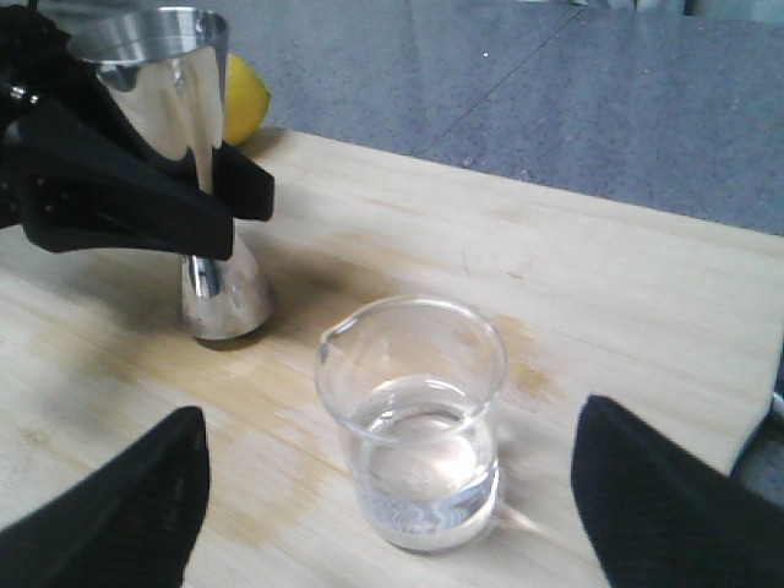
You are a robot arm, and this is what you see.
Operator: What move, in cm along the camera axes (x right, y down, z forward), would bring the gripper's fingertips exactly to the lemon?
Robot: [-9.0, -13.5, 24.1]
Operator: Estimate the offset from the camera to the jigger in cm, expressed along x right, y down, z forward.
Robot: [-6.8, -6.3, 17.2]
